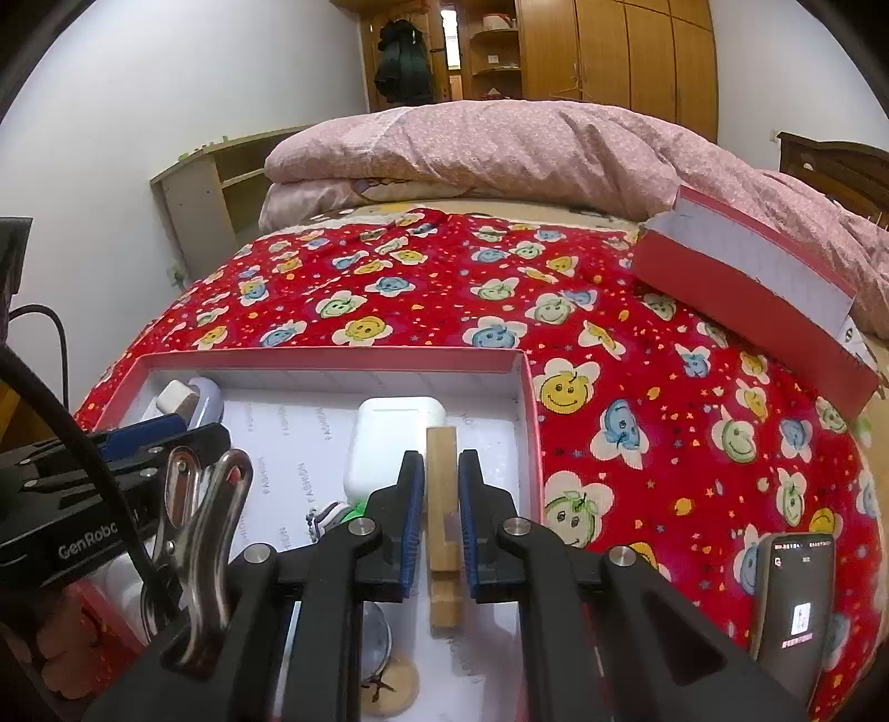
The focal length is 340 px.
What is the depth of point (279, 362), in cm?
17.7
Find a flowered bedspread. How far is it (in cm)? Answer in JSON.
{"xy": [667, 421], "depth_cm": 15.9}
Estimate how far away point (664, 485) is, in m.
0.13
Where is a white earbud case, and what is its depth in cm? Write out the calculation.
Pixel: (388, 438)
Edges: (345, 470), (433, 398)
Apparent span = sqrt((433 - 345)^2 + (470 - 398)^2) = 114 px
Physical span ≈ 5.0 cm
Depth = focal length * physical span / apparent span = 340 * 5.0 / 114 = 14.9 cm
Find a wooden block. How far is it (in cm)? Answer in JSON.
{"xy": [443, 500], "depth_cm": 10.9}
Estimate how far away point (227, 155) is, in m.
0.96
